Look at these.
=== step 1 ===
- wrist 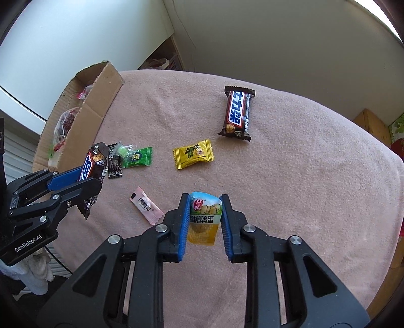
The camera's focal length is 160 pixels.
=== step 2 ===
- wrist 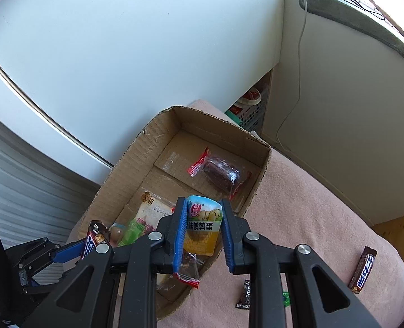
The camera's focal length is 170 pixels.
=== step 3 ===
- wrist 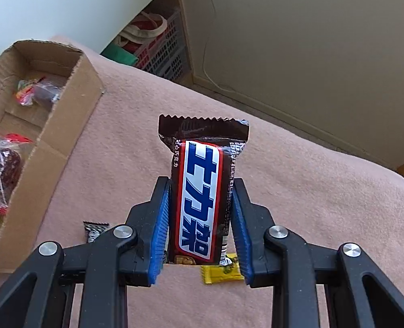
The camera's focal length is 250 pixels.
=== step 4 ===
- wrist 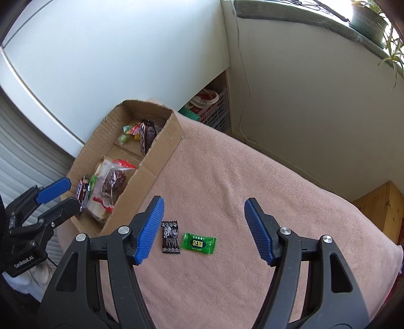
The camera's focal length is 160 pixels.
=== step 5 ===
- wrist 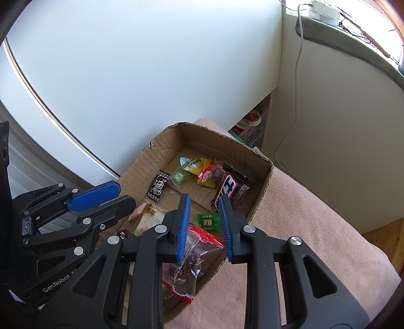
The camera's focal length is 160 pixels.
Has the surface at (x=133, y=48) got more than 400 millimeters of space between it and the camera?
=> No
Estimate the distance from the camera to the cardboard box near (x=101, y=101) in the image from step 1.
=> 226 millimeters
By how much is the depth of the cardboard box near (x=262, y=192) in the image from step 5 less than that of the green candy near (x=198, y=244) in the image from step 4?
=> 30 millimeters
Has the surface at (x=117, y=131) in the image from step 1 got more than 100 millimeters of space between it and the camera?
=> Yes
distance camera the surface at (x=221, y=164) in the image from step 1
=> 180 millimeters
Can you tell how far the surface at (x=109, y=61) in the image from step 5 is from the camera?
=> 143 millimeters
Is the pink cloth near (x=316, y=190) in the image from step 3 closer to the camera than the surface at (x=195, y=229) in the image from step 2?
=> No
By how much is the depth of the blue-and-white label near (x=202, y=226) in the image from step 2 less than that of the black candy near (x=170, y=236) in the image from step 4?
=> 97 millimeters
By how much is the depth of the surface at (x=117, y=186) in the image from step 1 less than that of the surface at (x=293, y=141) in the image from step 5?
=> 459 millimeters
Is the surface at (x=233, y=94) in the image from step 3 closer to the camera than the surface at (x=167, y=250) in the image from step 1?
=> No
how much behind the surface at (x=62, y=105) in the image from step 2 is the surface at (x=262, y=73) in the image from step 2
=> 334 millimeters
